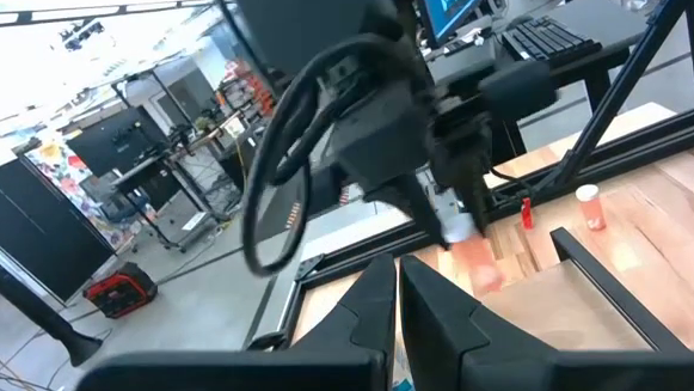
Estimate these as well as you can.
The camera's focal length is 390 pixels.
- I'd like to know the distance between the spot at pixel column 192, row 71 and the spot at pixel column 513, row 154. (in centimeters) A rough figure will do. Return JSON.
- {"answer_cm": 476}
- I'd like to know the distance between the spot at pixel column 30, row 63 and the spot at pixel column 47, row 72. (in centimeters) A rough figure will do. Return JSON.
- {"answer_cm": 14}
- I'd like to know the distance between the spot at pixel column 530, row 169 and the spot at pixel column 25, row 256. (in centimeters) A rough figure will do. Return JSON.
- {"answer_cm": 475}
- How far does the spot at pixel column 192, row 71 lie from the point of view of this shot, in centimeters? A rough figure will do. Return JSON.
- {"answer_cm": 491}
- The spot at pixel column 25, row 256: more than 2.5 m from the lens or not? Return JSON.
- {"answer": true}
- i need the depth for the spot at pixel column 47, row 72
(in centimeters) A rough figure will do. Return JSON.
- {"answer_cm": 417}
